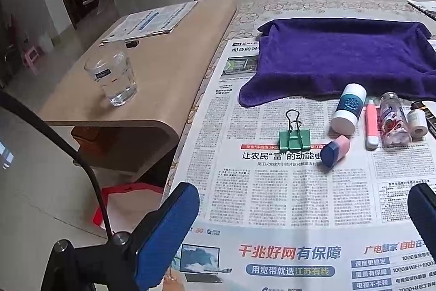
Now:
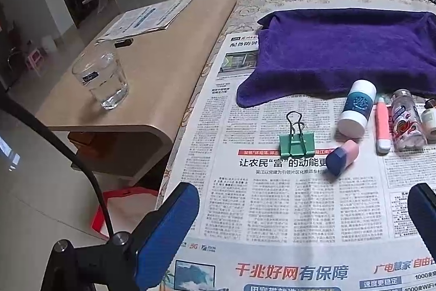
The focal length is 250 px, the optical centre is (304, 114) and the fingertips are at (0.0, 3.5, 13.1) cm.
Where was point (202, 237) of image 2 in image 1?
[207, 221]
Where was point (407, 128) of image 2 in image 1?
[393, 126]
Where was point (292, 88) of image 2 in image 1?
[290, 90]
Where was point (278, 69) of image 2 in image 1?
[277, 72]
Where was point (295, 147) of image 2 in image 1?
[292, 142]
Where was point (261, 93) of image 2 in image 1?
[261, 94]
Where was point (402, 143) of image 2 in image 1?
[389, 140]
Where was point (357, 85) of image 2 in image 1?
[349, 88]
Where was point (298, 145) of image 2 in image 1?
[295, 140]
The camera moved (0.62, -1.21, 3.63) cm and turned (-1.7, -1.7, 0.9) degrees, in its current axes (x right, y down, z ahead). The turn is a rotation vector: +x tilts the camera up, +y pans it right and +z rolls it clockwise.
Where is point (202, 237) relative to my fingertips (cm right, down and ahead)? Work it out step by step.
Same point in image 1: (207, 221)
Lens distortion: too large to triangulate
Depth by eye ≈ 23.5 cm
Right of the camera ≈ -11.2 cm
Down from the camera ≈ 13.4 cm
From the fingertips = (right, down, depth) - fingertips = (-11.2, 13.4, 23.5) - (0.0, 3.5, 13.1) = (-11.2, 9.9, 10.4) cm
Is that point where the fingertips would close? no
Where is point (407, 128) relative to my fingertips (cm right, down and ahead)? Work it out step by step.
Same point in image 1: (393, 126)
Lens distortion: small
Without the rotation = (393, 126) rotated by (1.7, 1.7, -0.9) degrees = (401, 117)
Parallax in y = 117 - 128 = -11 px
Pixels from centre = 117 - 114 = 3 px
Depth = (focal length · move down - pixels from centre · move ahead) / parallax = (250 · (-1.21) - 3 · 3.63) / (-11) = (-302.5 - 10.89) / (-11) = -313.39 / (-11) = 28.5 cm
Right of the camera ≈ 12.5 cm
Down from the camera ≈ 1.6 cm
From the fingertips = (right, down, depth) - fingertips = (12.5, 1.6, 28.5) - (0.0, 3.5, 13.1) = (12.5, -1.9, 15.4) cm
Is that point where the fingertips would close? no
